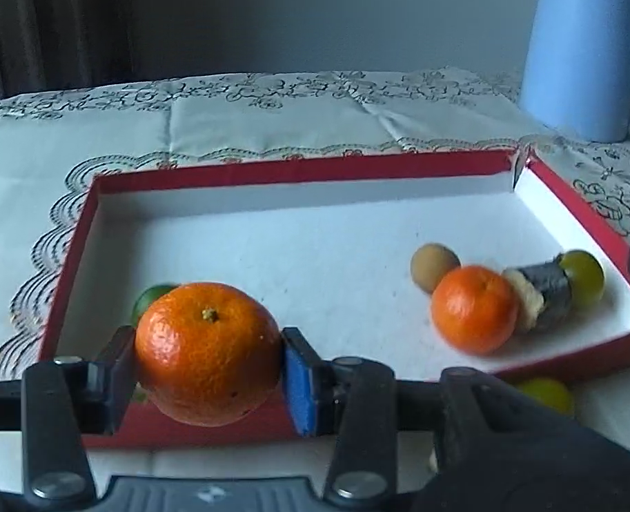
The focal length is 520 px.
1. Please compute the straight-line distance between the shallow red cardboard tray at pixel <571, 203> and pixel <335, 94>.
about 32.6 cm
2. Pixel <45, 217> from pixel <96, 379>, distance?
about 27.1 cm
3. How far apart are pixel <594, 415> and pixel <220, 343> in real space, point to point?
about 19.6 cm
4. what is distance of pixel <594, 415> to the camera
about 21.9 cm
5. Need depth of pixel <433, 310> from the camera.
about 25.1 cm
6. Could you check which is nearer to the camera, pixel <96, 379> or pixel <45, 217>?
pixel <96, 379>
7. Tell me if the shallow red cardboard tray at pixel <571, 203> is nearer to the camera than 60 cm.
yes
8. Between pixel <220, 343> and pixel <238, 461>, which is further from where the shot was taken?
pixel <238, 461>
